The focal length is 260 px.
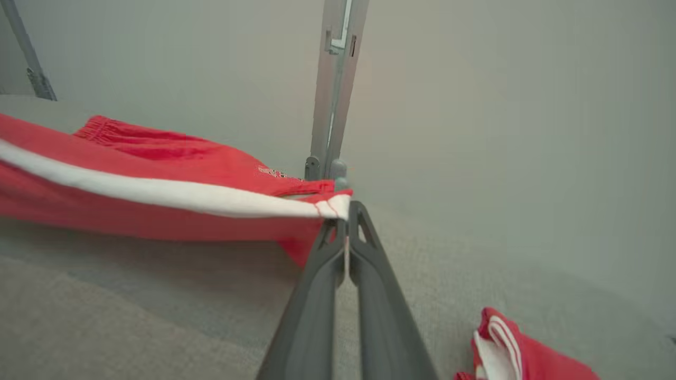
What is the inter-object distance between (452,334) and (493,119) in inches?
14.24

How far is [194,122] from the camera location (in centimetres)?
61.6

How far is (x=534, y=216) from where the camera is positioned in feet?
1.56

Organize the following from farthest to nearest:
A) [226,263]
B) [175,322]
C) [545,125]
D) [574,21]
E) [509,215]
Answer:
1. [509,215]
2. [545,125]
3. [574,21]
4. [226,263]
5. [175,322]

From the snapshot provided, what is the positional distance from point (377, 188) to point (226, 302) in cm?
41.4

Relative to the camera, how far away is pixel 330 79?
1.555 ft

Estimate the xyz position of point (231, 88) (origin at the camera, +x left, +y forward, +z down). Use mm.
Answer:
(223, 541, -215)

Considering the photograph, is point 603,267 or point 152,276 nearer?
point 152,276

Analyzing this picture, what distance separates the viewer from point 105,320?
155 mm

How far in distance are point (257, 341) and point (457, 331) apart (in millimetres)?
146

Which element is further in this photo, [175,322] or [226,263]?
[226,263]

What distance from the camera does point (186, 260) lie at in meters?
0.20

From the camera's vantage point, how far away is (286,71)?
0.49 metres

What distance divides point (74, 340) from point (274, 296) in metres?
0.12

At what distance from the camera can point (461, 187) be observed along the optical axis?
493 mm

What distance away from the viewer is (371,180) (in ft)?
1.80

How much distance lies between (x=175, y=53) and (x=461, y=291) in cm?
67.2

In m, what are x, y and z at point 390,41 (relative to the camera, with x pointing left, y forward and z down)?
(-0.085, 0.417, -0.242)

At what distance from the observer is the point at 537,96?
0.39m

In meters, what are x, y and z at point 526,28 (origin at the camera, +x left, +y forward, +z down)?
(-0.265, 0.354, -0.229)

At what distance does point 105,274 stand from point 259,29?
455 millimetres

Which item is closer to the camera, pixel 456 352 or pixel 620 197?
pixel 456 352

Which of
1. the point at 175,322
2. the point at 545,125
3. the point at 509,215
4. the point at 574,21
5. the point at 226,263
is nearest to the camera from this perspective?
the point at 175,322
